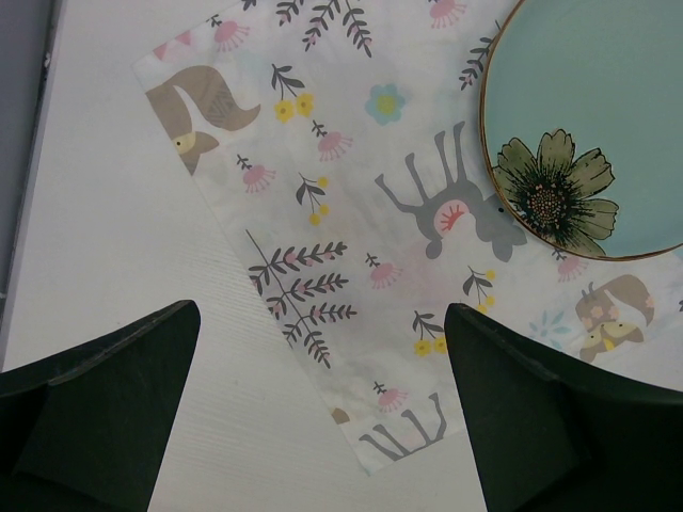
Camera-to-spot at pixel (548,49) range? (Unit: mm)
271 mm

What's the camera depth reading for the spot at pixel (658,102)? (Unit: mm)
277 mm

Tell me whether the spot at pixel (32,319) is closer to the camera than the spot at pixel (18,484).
no

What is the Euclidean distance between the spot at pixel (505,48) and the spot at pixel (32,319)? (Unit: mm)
388 mm

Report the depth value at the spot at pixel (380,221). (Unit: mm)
295 mm

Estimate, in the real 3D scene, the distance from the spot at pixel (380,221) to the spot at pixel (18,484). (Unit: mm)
250 mm

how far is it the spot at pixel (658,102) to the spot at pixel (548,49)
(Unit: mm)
84 mm

